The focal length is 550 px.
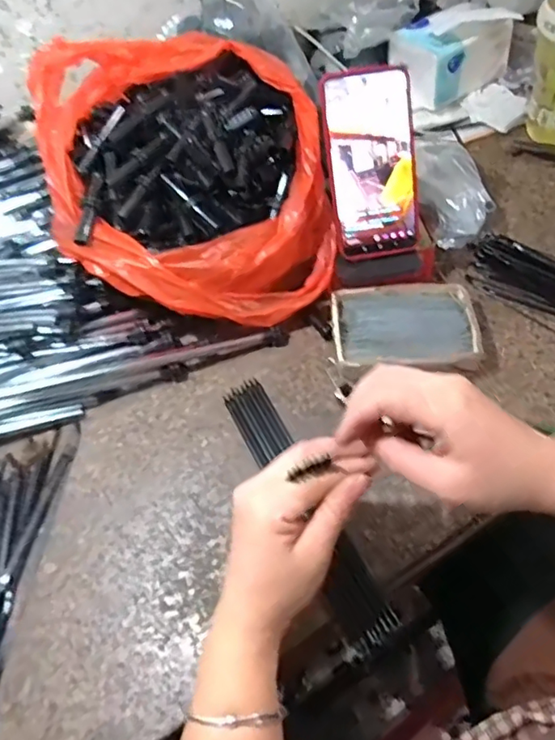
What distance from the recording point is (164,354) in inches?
20.77

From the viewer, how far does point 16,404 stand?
51.3 cm

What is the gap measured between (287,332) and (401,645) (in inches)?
31.84

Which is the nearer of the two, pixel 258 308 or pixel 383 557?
pixel 383 557

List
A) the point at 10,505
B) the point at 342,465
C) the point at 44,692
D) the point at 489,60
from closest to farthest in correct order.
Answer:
the point at 342,465
the point at 44,692
the point at 10,505
the point at 489,60

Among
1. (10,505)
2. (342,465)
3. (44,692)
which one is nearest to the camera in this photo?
(342,465)

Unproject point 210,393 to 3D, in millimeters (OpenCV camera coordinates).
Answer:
(-60, 19, 521)

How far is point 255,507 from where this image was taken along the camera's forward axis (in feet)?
1.10

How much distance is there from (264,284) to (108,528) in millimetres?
237

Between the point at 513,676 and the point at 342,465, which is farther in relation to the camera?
the point at 513,676

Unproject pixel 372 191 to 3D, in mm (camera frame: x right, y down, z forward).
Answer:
(88, -165, 481)

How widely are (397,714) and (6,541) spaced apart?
0.86 meters

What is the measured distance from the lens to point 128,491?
0.48 m

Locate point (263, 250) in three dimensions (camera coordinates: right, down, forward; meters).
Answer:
(-0.012, -0.106, 0.471)

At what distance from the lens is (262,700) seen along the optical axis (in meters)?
0.33

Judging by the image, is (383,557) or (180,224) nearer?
(383,557)

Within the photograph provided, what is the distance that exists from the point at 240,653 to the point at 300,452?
0.372 ft

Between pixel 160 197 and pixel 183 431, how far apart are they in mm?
215

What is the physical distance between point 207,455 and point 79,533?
0.369 ft

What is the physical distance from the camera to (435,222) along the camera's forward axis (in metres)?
0.54

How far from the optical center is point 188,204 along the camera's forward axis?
1.654ft

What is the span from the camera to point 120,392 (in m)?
0.53

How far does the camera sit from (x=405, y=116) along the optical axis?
17.67 inches
